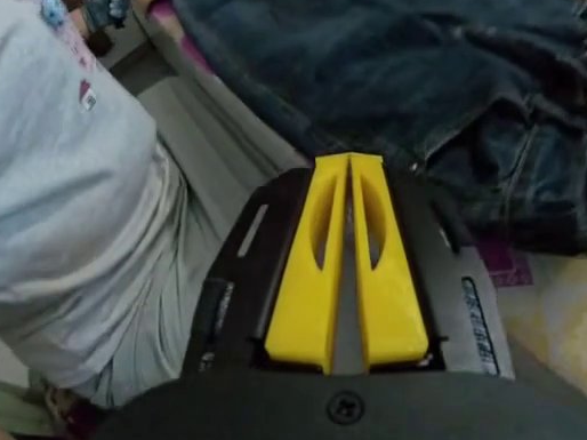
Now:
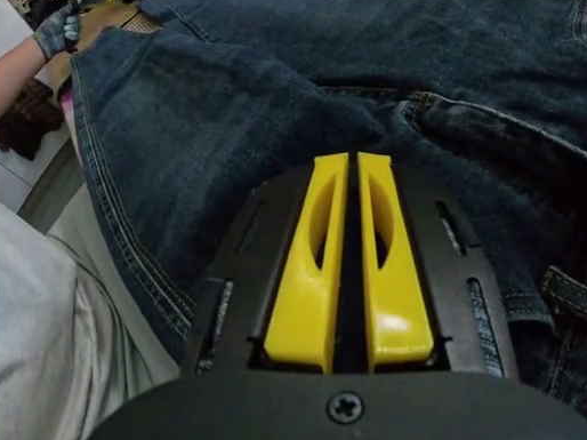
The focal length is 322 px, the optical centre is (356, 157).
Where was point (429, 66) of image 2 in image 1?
[476, 17]
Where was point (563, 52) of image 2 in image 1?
[559, 24]
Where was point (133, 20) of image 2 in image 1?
out of view
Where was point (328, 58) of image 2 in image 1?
[412, 4]
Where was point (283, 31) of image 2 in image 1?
out of view
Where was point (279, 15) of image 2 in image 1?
out of view
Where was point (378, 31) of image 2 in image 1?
out of view
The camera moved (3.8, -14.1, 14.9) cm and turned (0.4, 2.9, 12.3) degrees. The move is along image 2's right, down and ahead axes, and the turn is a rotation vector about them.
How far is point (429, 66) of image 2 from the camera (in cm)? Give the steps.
In image 1: (476, 17)
Lens distortion: too large to triangulate
Estimated depth ≈ 25.9 cm
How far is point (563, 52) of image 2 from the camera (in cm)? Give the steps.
In image 1: (559, 24)
Lens distortion: too large to triangulate
Estimated depth ≈ 23.0 cm
